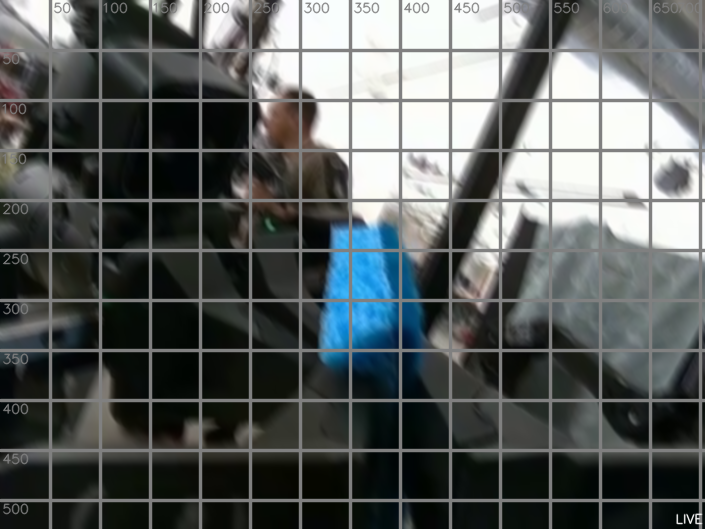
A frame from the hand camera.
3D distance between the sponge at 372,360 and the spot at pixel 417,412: 1.1 cm
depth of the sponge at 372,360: 8.2 cm
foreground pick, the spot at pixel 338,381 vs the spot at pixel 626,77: the spot at pixel 338,381
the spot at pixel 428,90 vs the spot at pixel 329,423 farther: the spot at pixel 428,90
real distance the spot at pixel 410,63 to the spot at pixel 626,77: 184.9 cm
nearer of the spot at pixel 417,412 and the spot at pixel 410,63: the spot at pixel 417,412
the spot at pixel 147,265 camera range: 13.9 cm
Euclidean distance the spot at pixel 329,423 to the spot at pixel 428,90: 443.5 cm
